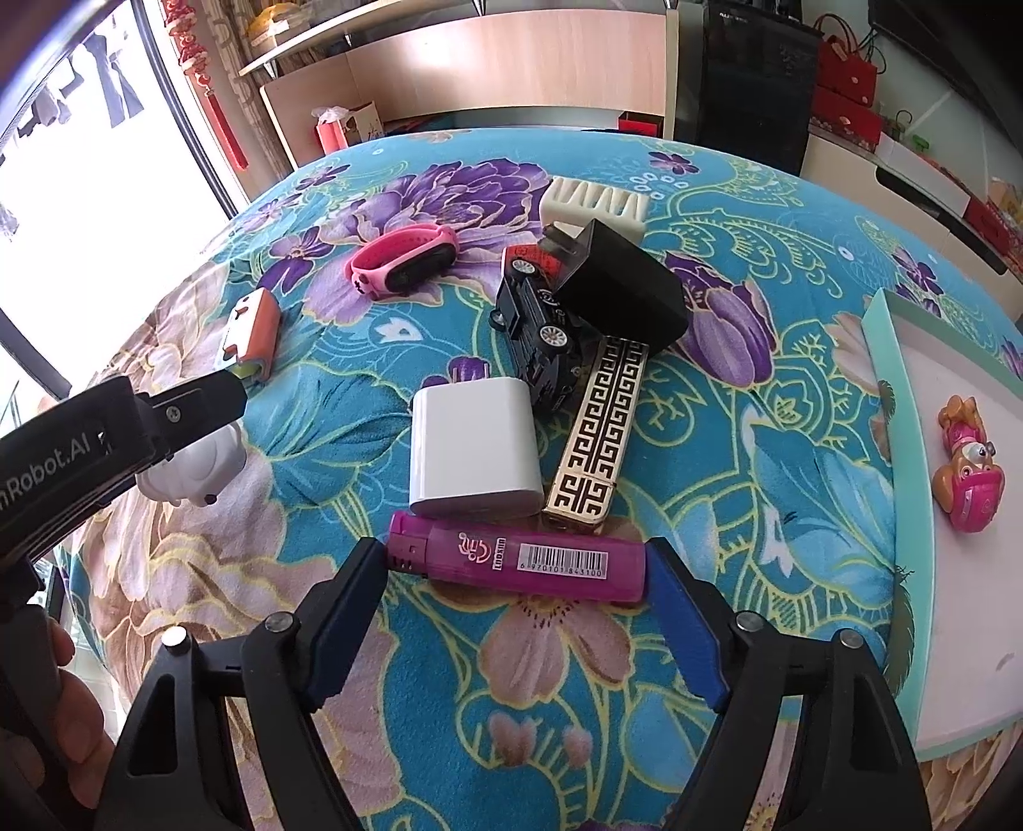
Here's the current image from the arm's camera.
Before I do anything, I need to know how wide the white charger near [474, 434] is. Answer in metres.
0.040 metres.
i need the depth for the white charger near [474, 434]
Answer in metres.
0.123 metres.
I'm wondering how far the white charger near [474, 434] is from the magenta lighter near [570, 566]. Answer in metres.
0.050 metres.
